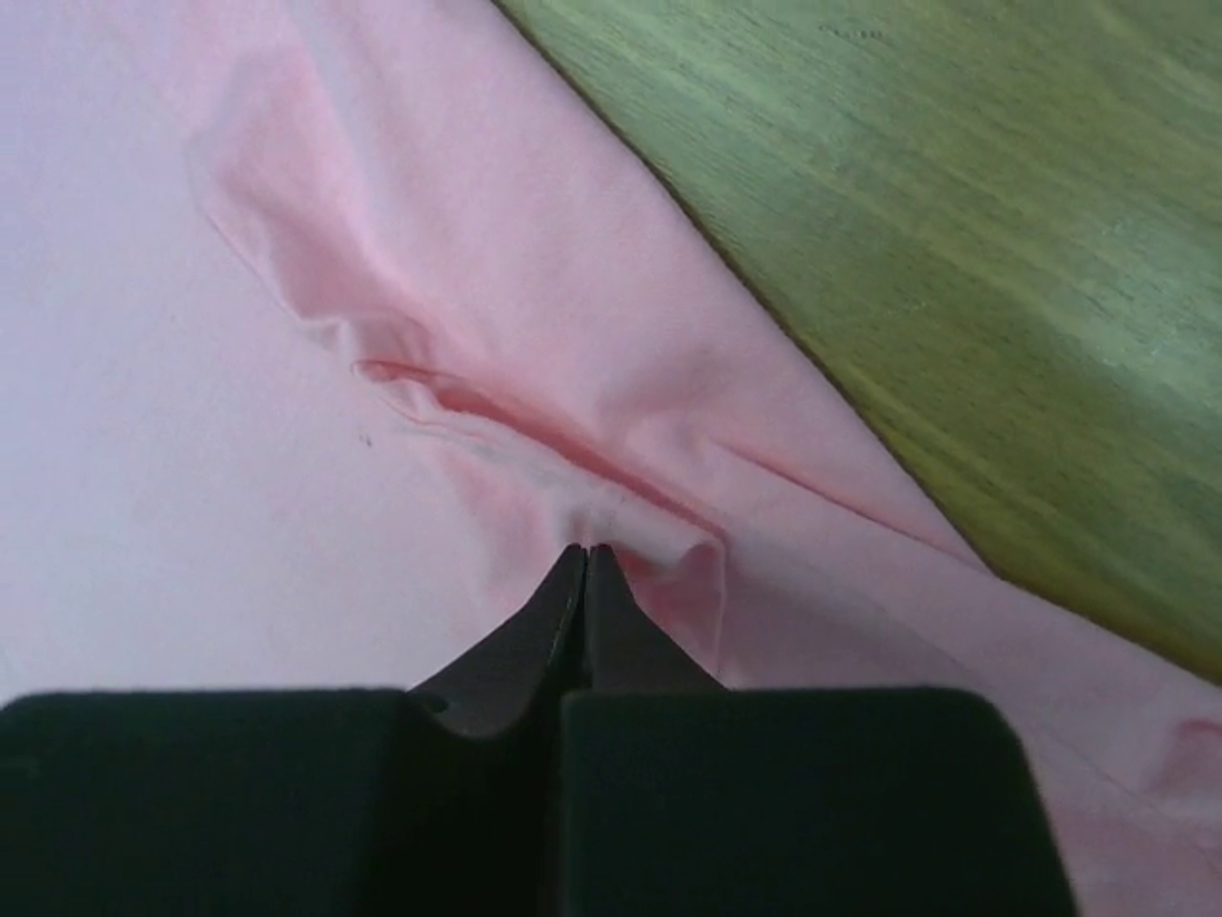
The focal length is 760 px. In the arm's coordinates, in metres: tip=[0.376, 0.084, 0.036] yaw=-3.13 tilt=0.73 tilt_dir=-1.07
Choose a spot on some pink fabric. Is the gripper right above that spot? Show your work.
Pink fabric: at (222, 516)
Spot straight below the gripper: (603, 550)
Gap right in the image ≈ -0.125 m
Gap up in the image ≈ -0.011 m, ignoring height (the point only appears above the landing spot because of the viewpoint)
Image right, in the arm's axes = (cos(yaw), sin(yaw)) = (cos(-3.13), sin(-3.13)) = (-1.000, -0.012)
Image up, in the arm's axes = (-sin(yaw), cos(yaw)) = (0.012, -1.000)
Move = gap right × image right + gap up × image up = -0.125 × (-1.000, -0.012) + (-0.011) × (0.012, -1.000) = (0.125, 0.012) m
New position = tip + move = (0.376, 0.084) + (0.125, 0.012) = (0.501, 0.096) m
Length of the move = √(0.125² + 0.012²) = 0.126 m
Lined up (within 0.02 m)? 0.126 ≥ 0.02, so no
